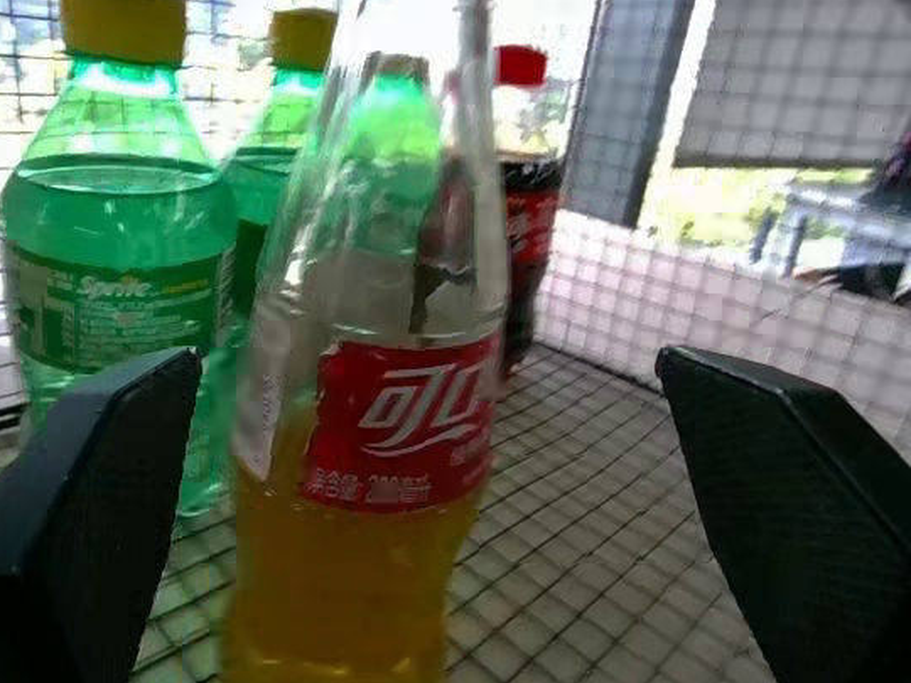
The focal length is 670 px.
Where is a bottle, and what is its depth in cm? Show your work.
Location: (361, 429)
Edges: (253, 310), (498, 333)
Span in the image = √((498 - 253)² + (333 - 310)²) = 246 px
Real span ≈ 5.0 cm
Distance from the camera = focal length · real span / span in the image = 670 · 5.0 / 246 = 13.6 cm
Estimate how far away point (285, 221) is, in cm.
13.3
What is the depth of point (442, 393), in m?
0.127
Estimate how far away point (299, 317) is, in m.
0.127
